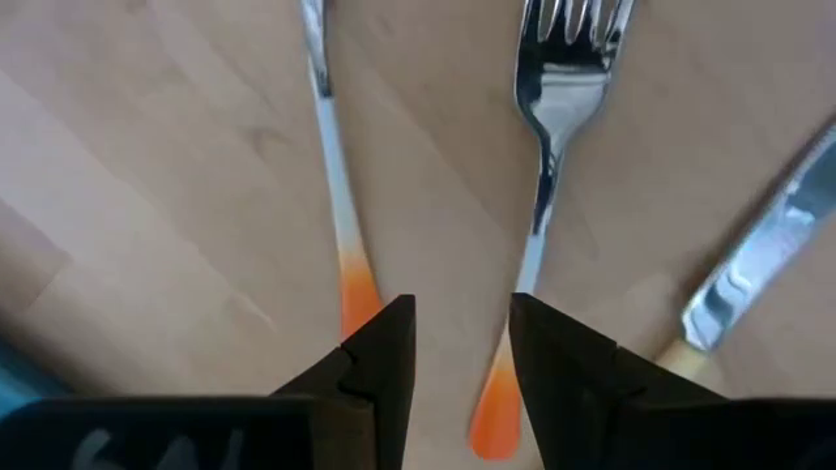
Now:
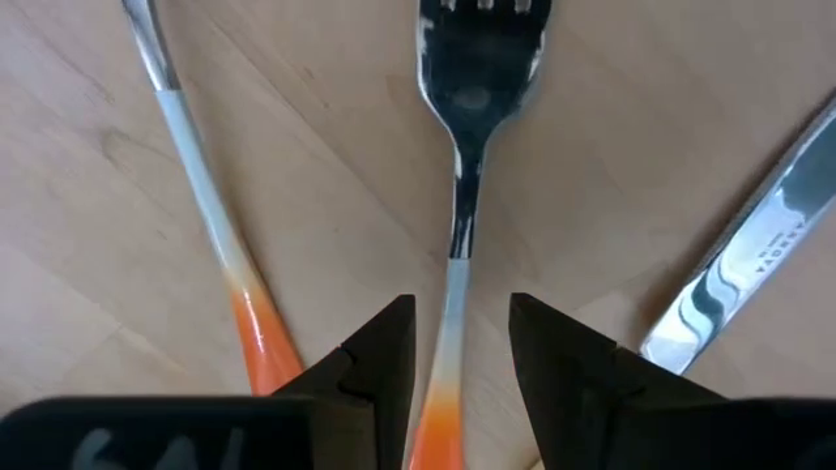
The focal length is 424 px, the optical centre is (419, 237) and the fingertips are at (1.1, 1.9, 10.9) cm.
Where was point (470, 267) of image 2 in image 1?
[545, 248]
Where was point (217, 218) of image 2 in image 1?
[341, 202]
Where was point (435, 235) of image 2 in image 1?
[517, 221]
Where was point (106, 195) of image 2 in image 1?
[250, 182]
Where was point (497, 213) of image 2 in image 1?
[570, 203]
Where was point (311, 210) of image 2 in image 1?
[417, 199]
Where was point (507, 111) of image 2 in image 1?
[583, 120]
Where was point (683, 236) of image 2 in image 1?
[718, 223]
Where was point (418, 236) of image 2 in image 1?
[503, 221]
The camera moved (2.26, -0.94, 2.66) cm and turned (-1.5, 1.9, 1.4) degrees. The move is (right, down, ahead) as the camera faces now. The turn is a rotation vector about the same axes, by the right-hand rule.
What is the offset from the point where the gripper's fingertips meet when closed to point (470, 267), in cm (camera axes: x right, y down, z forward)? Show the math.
In image 1: (545, 248)
Lens distortion: small
With the camera's turn undone = (545, 248) rotated by (1.5, -1.9, -1.4) degrees = (530, 234)
Shift in x = 530 - 470 = 60 px
Pixels from centre = 530 - 419 = 111 px
Depth = (focal length * move right - pixels from centre * move ahead) / shift = (424 * 2.26 - 111 * 2.66) / 60 = (958.24 - 295.26) / 60 = 662.98 / 60 = 11.0 cm
Right of the camera = (x - centre x) * depth / focal length = (470 - 419) * 11.0 / 424 = 1.3 cm
Down from the camera = (y - centre y) * depth / focal length = (267 - 237) * 11.0 / 424 = 0.8 cm
Offset = (right, down, depth) - fingertips = (1.3, 0.8, 11.0) - (1.1, 1.9, 10.9) = (0.2, -1.1, 0.1) cm
Between the fingers? maybe
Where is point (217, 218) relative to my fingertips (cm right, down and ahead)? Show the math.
In image 1: (341, 202)
Lens distortion: small
With the camera's turn undone = (341, 202) rotated by (1.5, -1.9, -1.4) degrees = (325, 193)
Shift in x = 325 - 217 = 108 px
Pixels from centre = 325 - 419 = -94 px
Depth = (focal length * move right - pixels from centre * move ahead) / shift = (424 * 2.26 - (-94) * 2.66) / 108 = (958.24 - (-250.04)) / 108 = 1208.28 / 108 = 11.2 cm
Right of the camera = (x - centre x) * depth / focal length = (217 - 419) * 11.2 / 424 = -5.3 cm
Down from the camera = (y - centre y) * depth / focal length = (218 - 237) * 11.2 / 424 = -0.5 cm
Offset = (right, down, depth) - fingertips = (-5.3, -0.5, 11.2) - (1.1, 1.9, 10.9) = (-6.4, -2.4, 0.3) cm
Between the fingers? no
